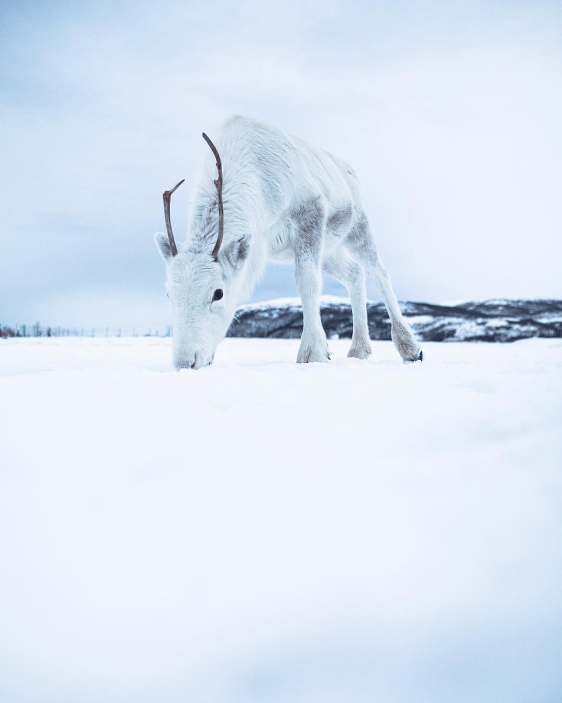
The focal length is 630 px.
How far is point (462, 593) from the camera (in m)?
0.776
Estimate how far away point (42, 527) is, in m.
0.832
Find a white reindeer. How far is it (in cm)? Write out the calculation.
Position in the image: (275, 228)
Endpoints: (174, 188), (420, 350)
Apparent size = √((420 - 174)² + (350 - 188)²) = 295 px
Physical size ≈ 90.0 cm
Depth = focal length × physical size / apparent size = 630 × 90.0 / 295 = 192.2 cm
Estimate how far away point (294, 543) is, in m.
0.812
